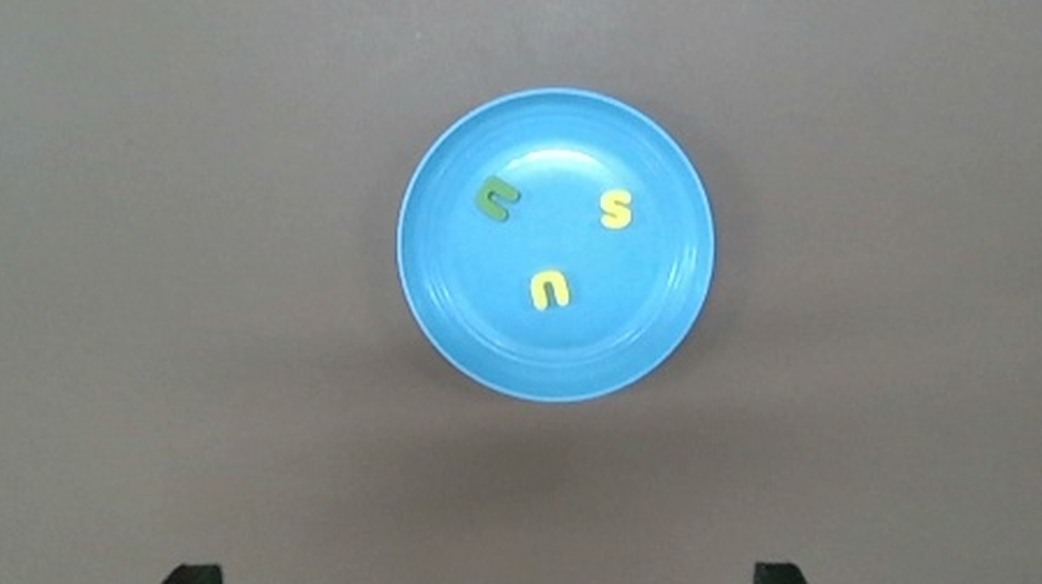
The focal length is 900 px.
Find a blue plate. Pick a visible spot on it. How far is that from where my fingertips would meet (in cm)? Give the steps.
Where the fingertips would meet: pixel (491, 583), depth ≈ 16.4 cm
Blue plate: pixel (553, 229), depth ≈ 57.5 cm
Ahead = object depth - fingertip depth = 57.5 - 16.4 = 41.1 cm
Right of the fingertips ≈ 1.4 cm
Down from the fingertips ≈ -7.3 cm
Total distance = sqrt(ahead^2 + right^2 + down^2) = sqrt(41.1^2 + 1.4^2 + (-7.3)^2) = 41.8 cm
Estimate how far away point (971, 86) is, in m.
0.57
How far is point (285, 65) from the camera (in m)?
0.57
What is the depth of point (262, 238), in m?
0.58
